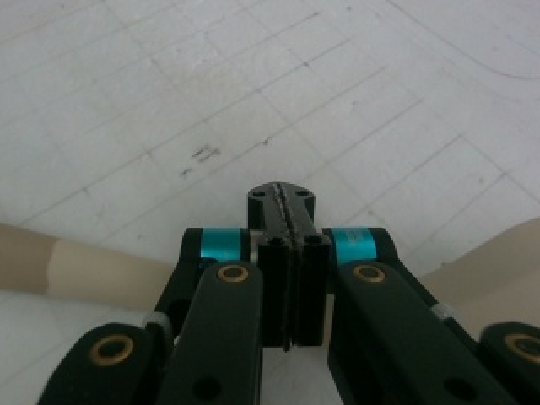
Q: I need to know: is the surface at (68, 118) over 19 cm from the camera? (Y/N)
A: N.
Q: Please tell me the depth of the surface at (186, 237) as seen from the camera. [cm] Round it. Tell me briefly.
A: The range from the camera to the surface at (186, 237) is 8 cm.
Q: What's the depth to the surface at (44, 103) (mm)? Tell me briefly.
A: The distance between the lens and the surface at (44, 103) is 126 mm.
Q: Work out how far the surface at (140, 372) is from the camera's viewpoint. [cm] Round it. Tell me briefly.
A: The surface at (140, 372) sits 5 cm from the camera.
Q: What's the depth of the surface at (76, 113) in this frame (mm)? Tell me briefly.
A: The estimated depth of the surface at (76, 113) from the camera is 125 mm.
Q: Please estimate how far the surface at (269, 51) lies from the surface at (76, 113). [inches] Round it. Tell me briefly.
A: The surface at (269, 51) and the surface at (76, 113) sit about 3 in from each other.
